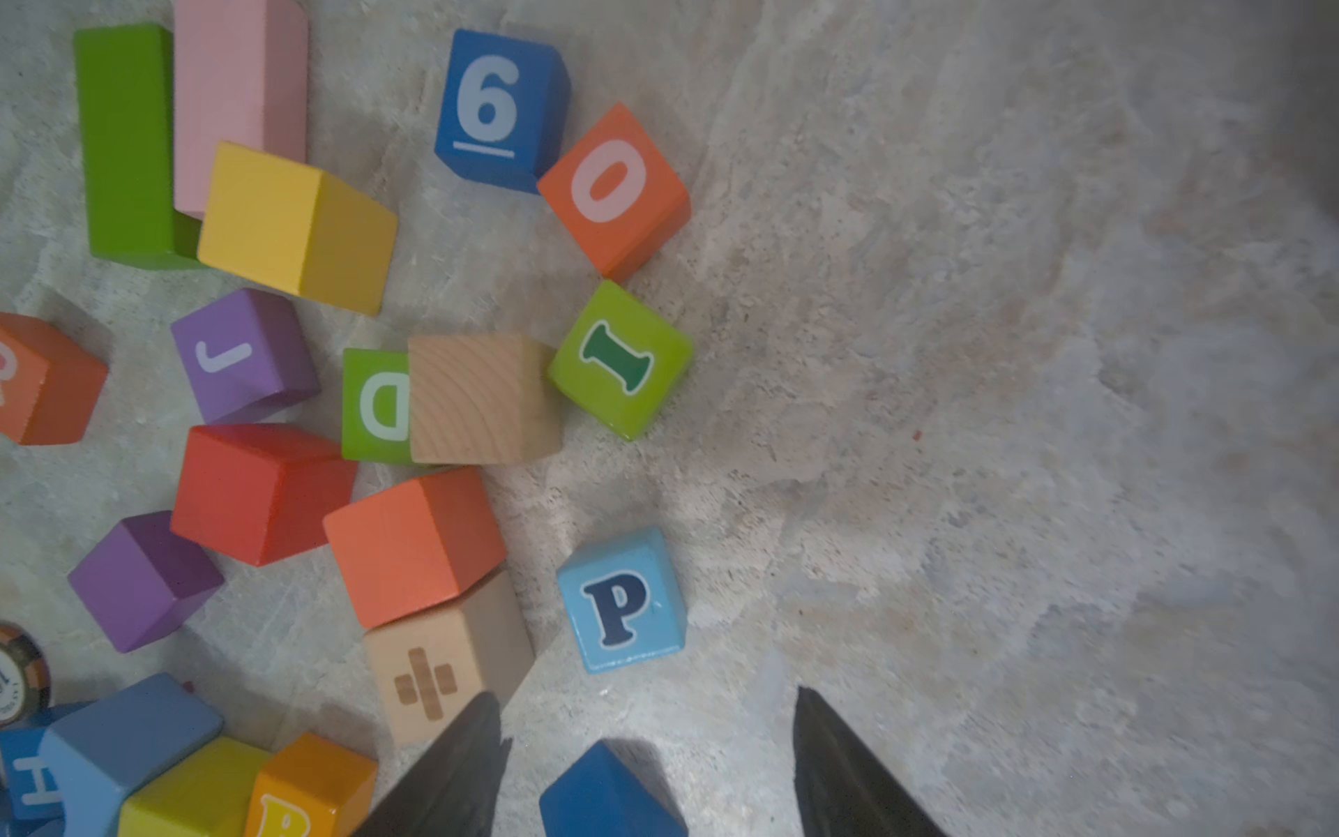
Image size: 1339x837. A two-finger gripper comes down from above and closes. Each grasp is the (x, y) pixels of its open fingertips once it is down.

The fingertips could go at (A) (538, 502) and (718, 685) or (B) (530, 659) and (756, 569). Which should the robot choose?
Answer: A

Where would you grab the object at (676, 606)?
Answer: [[547, 613], [714, 564]]

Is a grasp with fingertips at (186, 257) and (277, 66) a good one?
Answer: No

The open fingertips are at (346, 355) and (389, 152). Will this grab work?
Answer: Yes

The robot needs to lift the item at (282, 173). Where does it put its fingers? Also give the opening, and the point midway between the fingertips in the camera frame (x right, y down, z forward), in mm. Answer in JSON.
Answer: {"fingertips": [[282, 336], [384, 149]], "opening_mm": 60, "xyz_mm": [-94, -52, 136]}

